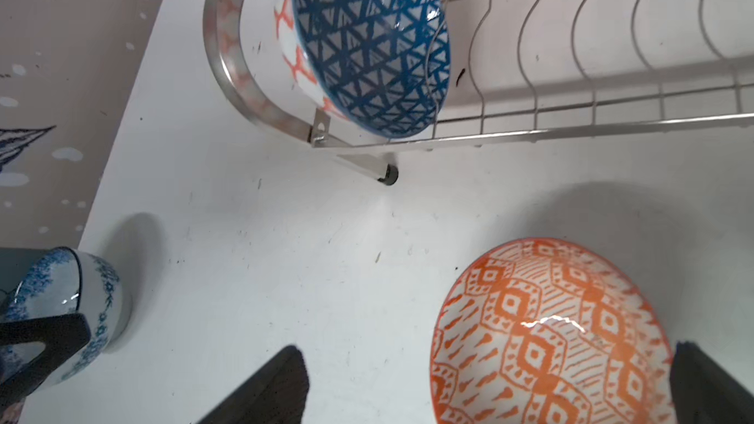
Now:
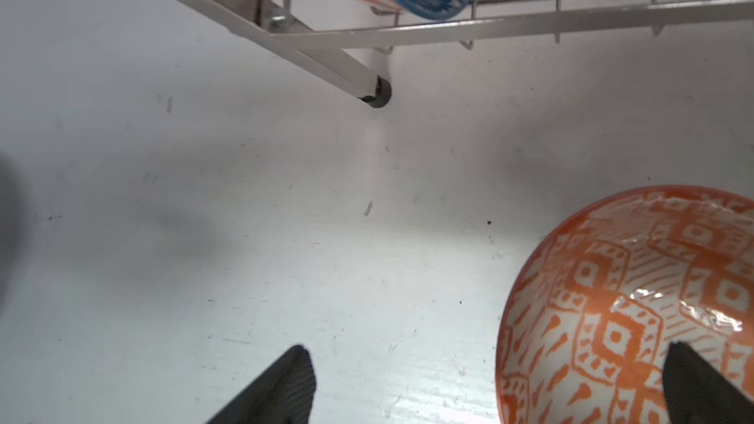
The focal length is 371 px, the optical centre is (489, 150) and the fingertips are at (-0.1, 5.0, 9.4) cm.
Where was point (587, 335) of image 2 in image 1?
[513, 351]
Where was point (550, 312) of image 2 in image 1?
[482, 330]
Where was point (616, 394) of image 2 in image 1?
[531, 397]
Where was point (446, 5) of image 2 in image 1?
[413, 127]
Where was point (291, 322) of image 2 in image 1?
[321, 340]
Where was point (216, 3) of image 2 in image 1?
[285, 133]
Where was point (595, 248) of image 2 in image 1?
[515, 284]
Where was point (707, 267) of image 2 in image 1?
[592, 300]
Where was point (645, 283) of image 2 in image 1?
[555, 313]
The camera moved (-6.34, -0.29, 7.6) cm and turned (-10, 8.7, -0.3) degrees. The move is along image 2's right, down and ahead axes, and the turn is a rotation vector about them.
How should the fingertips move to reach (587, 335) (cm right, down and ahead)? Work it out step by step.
Same point in image 1: (513, 351)
Lens distortion: small
With the camera's turn undone = (513, 351) rotated by (10, -8.7, 0.3) degrees = (456, 274)
Parallax in x = 456 - 587 = -131 px
Pixels from centre = 456 - 489 = -33 px
Depth = (focal length * move right - pixels from centre * move ahead) / parallax = (371 * (-6.34) - (-33) * 7.6) / (-131) = (-2352.14 - (-250.8)) / (-131) = -2101.34 / (-131) = 16.0 cm
Right of the camera ~ 4.2 cm
Down from the camera ~ 7.5 cm
From the fingertips = (right, down, depth) - fingertips = (4.2, 7.5, 16.0) - (-0.1, 5.0, 9.4) = (4.3, 2.5, 6.6) cm
If I closed now, would that point be between the fingertips? no
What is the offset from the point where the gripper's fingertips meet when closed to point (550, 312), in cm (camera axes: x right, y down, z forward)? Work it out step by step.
Same point in image 1: (482, 330)
Lens distortion: small
With the camera's turn undone = (482, 330) rotated by (10, -8.7, 0.3) degrees = (426, 257)
Parallax in x = 426 - 550 = -124 px
Pixels from centre = 426 - 489 = -63 px
Depth = (focal length * move right - pixels from centre * move ahead) / parallax = (371 * (-6.34) - (-63) * 7.6) / (-124) = (-2352.14 - (-478.8)) / (-124) = -1873.34 / (-124) = 15.1 cm
Right of the camera ~ 2.5 cm
Down from the camera ~ 6.2 cm
From the fingertips = (right, down, depth) - fingertips = (2.5, 6.2, 15.1) - (-0.1, 5.0, 9.4) = (2.6, 1.2, 5.7) cm
If I closed now, would that point be between the fingertips? no
